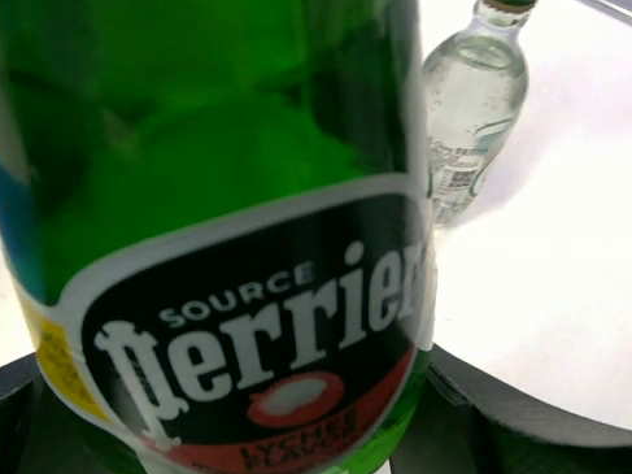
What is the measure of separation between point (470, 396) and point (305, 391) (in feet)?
0.107

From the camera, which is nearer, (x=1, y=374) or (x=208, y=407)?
(x=208, y=407)

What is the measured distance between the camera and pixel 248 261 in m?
0.060

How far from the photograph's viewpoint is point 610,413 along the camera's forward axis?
0.315 metres

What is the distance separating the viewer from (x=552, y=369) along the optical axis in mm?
328

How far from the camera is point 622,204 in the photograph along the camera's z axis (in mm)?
409

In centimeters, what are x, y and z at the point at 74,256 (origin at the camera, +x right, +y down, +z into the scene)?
(-3.0, 0.2, 6.0)

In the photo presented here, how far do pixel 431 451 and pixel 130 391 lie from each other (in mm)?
60

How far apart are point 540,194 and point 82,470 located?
389mm

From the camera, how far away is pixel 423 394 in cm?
10.3

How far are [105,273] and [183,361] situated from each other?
1.5 centimetres

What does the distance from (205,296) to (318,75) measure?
0.029m

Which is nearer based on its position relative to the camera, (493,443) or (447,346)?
(493,443)

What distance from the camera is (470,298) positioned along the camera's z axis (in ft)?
1.156

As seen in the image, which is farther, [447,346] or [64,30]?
[447,346]

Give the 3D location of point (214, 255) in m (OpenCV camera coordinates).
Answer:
(-0.012, 0.002, 0.059)

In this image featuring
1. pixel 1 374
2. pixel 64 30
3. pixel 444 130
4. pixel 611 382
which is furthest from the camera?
pixel 611 382

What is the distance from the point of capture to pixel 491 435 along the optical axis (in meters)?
0.071

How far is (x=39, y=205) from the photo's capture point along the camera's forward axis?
0.059 m

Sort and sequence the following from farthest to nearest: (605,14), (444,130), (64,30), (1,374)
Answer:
(605,14) > (444,130) > (1,374) > (64,30)

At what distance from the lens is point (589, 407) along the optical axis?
1.036 ft

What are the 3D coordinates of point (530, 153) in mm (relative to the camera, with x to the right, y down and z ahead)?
(175, -68, 433)
